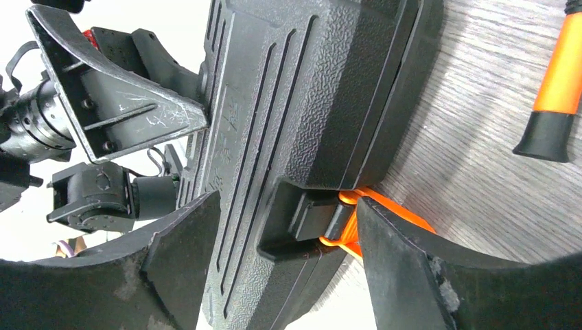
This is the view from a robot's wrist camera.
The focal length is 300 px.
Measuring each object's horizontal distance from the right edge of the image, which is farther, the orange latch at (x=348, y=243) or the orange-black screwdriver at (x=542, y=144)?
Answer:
the orange latch
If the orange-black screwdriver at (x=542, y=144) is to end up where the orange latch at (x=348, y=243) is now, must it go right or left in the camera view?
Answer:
left
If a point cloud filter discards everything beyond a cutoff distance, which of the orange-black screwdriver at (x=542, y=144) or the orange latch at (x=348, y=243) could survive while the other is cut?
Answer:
the orange-black screwdriver
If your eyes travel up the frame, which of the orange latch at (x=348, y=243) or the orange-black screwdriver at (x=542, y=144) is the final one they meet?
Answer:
the orange-black screwdriver
